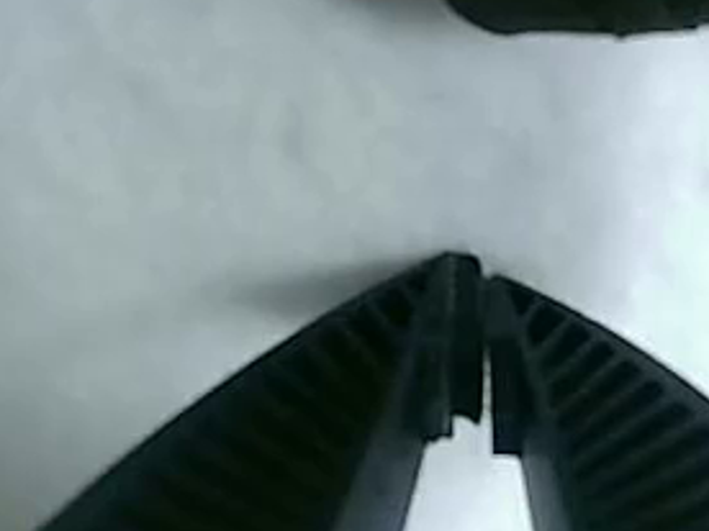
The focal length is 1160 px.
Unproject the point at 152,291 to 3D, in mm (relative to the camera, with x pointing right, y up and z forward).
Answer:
(-22, -3, 137)

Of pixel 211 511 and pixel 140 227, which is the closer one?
pixel 211 511

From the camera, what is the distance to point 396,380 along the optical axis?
4.38 inches

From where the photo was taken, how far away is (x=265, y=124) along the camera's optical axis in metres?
0.128

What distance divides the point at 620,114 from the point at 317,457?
0.165 feet

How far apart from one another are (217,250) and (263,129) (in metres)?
0.015

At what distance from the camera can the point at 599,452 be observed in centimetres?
9.9

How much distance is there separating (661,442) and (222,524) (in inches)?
1.45

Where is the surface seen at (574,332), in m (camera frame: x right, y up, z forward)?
(0.022, -0.007, 0.118)

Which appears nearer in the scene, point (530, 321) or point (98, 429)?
point (530, 321)

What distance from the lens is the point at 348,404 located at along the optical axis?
0.107 m

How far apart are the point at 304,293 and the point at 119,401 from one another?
0.084 ft

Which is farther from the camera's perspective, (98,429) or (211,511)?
(98,429)

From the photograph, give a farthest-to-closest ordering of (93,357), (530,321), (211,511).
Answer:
(93,357)
(530,321)
(211,511)

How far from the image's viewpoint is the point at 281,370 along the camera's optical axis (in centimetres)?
11.4

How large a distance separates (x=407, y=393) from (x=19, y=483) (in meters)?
0.059

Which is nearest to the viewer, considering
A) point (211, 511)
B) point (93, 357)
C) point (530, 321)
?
point (211, 511)

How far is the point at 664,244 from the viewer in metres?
0.128

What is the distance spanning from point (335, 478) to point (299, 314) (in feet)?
0.133

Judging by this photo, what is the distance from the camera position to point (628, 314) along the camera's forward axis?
0.132m

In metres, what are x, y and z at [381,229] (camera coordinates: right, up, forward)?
(0.003, 0.004, 0.132)

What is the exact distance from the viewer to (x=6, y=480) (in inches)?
5.90

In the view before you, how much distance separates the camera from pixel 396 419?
11.0cm
